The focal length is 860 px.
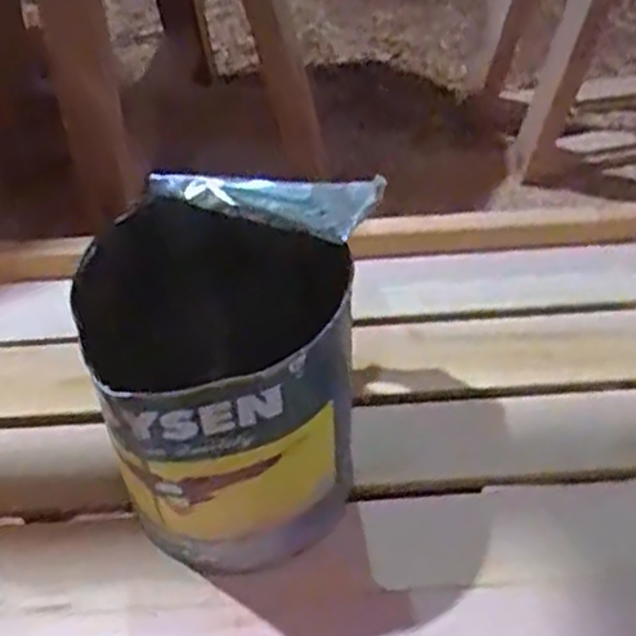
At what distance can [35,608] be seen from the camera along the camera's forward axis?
561mm

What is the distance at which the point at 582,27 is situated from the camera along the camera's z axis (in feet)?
3.109

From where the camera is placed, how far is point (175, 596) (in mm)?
563

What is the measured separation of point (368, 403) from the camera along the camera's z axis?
0.665 meters

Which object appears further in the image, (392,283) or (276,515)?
(392,283)

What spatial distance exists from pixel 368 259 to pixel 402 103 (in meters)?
0.573

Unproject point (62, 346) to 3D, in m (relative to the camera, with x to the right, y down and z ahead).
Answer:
(-0.210, 0.024, 0.707)

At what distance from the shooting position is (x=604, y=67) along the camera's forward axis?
4.192ft

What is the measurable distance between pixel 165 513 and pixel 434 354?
0.271 meters

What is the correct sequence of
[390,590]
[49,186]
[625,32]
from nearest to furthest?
[390,590] < [49,186] < [625,32]

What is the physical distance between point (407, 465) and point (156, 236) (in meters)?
0.251

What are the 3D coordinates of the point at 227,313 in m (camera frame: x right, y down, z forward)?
(-0.059, -0.003, 0.561)

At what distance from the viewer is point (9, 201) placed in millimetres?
1235

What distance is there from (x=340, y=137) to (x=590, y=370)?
0.706m

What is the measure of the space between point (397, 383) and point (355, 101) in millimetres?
725

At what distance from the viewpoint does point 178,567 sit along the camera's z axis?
0.580 m

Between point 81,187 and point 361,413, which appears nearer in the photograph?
point 361,413

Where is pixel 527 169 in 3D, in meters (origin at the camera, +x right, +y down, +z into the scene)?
(0.273, -0.193, 1.137)

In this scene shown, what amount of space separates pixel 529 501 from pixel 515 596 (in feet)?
0.226

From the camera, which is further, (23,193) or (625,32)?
(625,32)

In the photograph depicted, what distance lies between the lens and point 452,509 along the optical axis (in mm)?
603

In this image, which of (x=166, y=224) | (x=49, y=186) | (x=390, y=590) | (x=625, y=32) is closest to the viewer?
(x=166, y=224)

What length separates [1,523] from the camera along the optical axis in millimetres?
616
